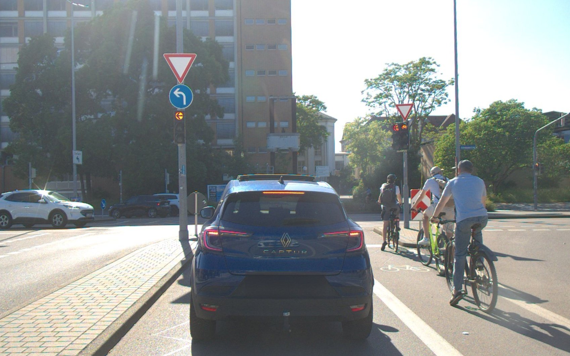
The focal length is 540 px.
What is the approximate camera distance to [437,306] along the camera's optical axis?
6.85m

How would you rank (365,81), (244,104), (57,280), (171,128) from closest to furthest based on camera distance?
(57,280)
(171,128)
(365,81)
(244,104)

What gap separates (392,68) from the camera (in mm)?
67237

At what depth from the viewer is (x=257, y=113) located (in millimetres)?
79612

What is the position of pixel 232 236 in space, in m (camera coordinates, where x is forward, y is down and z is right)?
(4.91, 0.51, -0.48)

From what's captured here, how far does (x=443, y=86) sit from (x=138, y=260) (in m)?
64.0

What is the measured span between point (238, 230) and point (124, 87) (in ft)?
163

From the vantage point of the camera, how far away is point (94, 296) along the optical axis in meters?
6.82

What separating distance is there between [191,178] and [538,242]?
42427 mm

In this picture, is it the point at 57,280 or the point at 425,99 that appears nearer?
the point at 57,280

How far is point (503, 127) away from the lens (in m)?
43.4

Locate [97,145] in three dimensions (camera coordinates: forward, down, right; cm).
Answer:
(4823, -281, -1679)

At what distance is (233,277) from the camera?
15.7 ft

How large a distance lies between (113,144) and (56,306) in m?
45.3

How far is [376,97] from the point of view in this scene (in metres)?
70.4

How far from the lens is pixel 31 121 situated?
5007 centimetres

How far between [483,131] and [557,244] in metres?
31.3

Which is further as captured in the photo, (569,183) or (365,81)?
(365,81)

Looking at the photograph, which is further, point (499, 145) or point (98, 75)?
point (98, 75)

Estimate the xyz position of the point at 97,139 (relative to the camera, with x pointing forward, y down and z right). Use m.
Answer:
(48.34, -3.29, -16.78)

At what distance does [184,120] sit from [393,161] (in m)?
23.6

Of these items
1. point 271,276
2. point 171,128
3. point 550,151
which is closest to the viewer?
point 271,276

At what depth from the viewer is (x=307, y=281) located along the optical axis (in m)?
4.87
